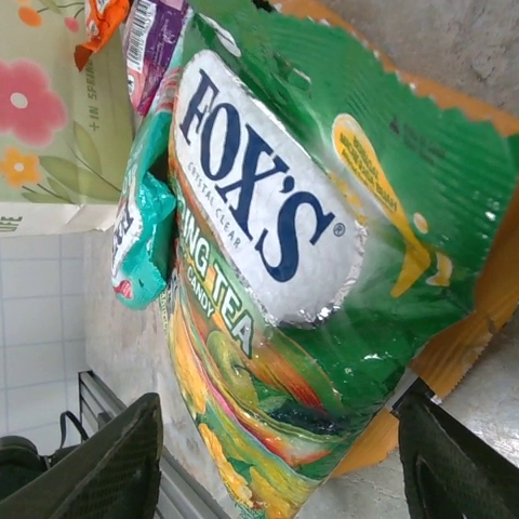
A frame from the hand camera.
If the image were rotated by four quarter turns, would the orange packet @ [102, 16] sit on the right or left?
left
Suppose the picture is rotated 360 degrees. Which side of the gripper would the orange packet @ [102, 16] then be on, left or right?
left
